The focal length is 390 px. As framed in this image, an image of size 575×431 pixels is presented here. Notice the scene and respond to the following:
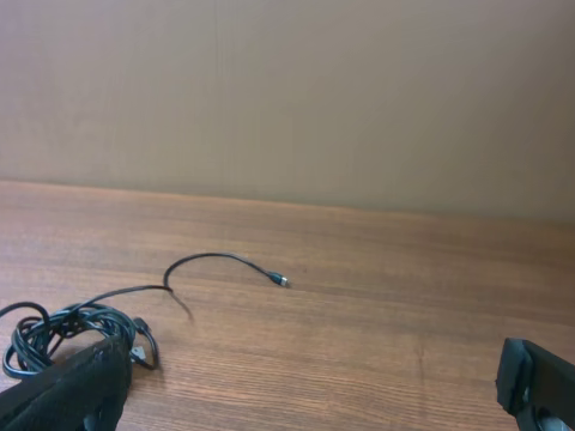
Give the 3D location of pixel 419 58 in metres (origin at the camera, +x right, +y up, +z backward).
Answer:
(0.186, 0.220, -0.527)

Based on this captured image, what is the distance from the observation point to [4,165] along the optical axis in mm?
721

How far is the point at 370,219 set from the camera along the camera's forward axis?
0.582 meters

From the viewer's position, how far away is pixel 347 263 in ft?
1.547

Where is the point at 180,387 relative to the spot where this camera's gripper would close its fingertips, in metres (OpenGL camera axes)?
(-0.092, -0.101, -0.219)

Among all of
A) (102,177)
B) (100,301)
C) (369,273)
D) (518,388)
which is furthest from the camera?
(102,177)

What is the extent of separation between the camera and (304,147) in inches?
24.09

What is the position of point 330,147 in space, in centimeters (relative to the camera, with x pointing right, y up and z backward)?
(6.8, 10.6, -60.5)

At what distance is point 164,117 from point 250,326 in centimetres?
39.9

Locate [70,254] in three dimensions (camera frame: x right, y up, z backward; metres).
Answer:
(-0.263, -0.047, -0.495)

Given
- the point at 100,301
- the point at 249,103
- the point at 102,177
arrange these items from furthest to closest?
the point at 102,177, the point at 249,103, the point at 100,301

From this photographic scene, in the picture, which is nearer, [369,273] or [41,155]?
[369,273]

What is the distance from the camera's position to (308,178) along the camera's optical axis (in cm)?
63.3

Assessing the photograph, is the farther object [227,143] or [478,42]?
[227,143]

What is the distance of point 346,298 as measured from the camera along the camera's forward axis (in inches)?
16.17

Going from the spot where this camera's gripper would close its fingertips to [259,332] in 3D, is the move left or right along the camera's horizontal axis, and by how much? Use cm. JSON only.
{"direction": "left", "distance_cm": 3.3}

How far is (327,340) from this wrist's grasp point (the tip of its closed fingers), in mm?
275

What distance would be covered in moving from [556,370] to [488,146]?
22.23 inches

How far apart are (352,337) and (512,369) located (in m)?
0.281

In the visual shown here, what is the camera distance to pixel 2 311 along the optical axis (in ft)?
1.274

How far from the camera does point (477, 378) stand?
0.312 m

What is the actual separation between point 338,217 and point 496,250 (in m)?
0.226

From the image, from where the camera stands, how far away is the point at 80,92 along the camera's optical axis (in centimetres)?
63.8

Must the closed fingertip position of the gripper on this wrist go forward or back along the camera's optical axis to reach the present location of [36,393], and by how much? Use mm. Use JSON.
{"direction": "back", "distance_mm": 25}

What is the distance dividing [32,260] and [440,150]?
1.841 ft

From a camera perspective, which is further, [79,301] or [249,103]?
[249,103]

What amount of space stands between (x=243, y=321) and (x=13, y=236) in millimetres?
357
